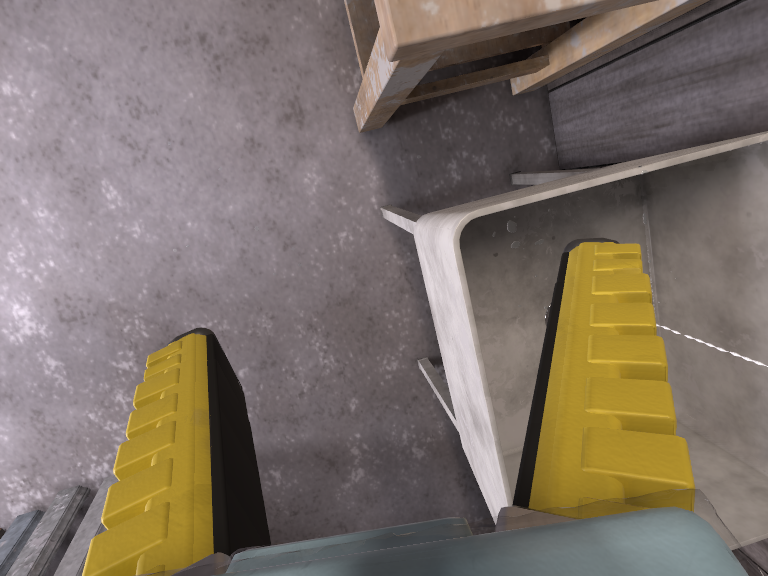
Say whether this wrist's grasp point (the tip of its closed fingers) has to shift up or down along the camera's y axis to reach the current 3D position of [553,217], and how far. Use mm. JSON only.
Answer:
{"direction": "up", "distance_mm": 142}

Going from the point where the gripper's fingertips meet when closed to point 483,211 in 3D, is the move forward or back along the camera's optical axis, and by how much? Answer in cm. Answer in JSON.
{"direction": "forward", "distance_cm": 34.2}

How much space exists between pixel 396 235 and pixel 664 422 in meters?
1.29

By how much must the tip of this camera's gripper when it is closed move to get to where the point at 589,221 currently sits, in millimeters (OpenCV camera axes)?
(385, -137, 691)

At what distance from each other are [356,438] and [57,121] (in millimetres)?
1246

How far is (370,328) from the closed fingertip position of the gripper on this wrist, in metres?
1.25

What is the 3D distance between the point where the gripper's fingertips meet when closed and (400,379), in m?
1.33

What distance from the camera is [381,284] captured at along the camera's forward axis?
1366 mm

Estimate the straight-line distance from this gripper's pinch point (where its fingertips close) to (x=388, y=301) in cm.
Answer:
124.0

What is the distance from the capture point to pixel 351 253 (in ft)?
4.38

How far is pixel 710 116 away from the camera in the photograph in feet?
2.68

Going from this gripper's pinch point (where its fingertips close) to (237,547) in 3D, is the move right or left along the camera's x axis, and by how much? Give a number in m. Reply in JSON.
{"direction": "left", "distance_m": 0.026}

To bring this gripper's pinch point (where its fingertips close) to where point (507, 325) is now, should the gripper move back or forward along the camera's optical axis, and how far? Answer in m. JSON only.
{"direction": "forward", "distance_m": 0.711}

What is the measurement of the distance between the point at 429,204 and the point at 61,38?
1056 mm

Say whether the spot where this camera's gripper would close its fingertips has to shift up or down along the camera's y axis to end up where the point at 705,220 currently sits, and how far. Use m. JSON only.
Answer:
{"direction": "up", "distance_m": 0.122}

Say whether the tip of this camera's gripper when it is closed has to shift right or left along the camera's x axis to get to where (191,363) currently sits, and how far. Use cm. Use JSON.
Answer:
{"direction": "left", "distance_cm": 5.4}

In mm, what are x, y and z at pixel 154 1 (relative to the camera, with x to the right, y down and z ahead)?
(-592, -739, 1139)

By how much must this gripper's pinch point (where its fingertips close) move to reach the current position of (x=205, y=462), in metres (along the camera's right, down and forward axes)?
(-0.036, 0.022, -0.054)

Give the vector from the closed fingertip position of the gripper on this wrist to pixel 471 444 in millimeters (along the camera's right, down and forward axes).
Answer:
(149, 258, 622)

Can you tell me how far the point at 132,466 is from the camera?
0.09 metres
